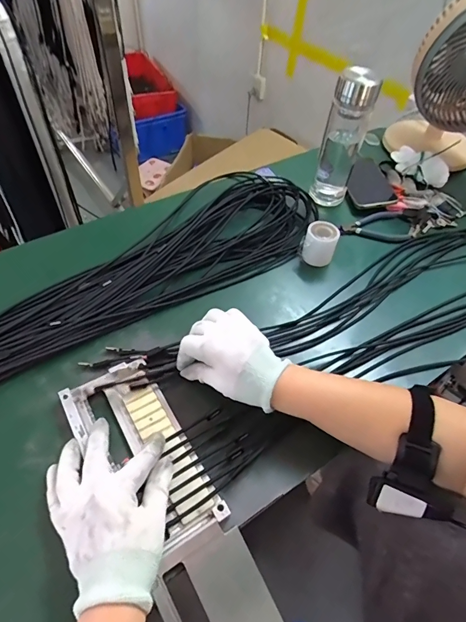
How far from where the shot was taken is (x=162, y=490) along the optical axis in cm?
34.9

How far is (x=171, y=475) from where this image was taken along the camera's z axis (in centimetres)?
36.8

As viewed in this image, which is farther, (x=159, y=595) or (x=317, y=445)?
(x=317, y=445)

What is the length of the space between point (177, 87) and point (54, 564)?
2159 millimetres

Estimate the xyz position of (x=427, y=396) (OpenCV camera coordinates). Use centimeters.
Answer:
(19.6, 8.6, 38.2)

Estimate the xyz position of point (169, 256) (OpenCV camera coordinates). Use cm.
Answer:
(-9.3, -8.0, 55.2)

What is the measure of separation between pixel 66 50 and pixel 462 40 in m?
0.888

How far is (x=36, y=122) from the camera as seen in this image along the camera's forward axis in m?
0.751

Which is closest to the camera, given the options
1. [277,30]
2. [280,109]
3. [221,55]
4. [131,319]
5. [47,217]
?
[131,319]

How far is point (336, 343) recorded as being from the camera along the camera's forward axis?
504mm

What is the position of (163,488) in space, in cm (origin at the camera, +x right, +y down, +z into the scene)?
(-6.4, 16.4, 35.0)

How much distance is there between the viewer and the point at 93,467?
351mm

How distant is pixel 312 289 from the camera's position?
1.837 feet

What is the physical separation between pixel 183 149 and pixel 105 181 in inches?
17.64

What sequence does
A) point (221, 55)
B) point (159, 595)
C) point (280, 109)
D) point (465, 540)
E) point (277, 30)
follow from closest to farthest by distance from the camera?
point (159, 595)
point (465, 540)
point (277, 30)
point (280, 109)
point (221, 55)

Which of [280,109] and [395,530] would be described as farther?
[280,109]

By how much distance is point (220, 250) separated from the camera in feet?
1.909

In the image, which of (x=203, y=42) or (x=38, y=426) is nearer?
(x=38, y=426)

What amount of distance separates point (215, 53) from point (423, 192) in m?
1.397

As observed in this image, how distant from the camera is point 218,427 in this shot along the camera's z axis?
1.353ft

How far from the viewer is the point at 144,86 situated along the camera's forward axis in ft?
6.481

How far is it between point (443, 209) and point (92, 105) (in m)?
0.876

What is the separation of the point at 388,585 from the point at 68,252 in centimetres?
63.6
